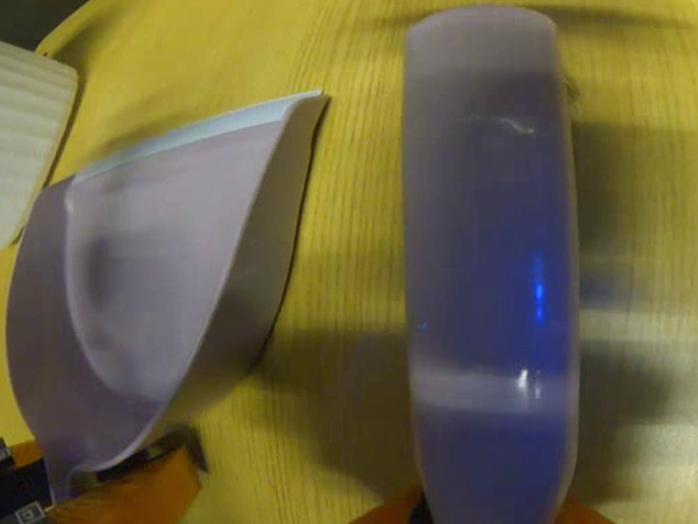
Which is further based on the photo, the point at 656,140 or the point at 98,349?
the point at 98,349

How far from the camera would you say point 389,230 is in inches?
6.30

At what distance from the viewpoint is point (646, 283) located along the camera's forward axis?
114 millimetres

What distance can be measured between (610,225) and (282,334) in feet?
0.431

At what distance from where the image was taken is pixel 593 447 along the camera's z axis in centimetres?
11.5

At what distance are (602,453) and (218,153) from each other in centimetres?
22.0

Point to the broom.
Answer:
(491,241)

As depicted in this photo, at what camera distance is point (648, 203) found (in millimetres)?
116

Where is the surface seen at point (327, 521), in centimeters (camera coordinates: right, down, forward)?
(-1.7, 12.6, 16.0)

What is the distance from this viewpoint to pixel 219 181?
200mm

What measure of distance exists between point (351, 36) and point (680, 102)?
0.140 m

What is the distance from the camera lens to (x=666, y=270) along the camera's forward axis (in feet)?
0.367

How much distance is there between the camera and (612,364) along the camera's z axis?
116 millimetres

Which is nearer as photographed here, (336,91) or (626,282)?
(626,282)

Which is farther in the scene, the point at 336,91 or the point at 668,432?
the point at 336,91

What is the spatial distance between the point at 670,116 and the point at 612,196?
0.044 m

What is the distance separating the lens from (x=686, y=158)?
11.2 centimetres

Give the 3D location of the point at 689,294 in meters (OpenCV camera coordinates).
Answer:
(0.107, 0.008, 0.107)
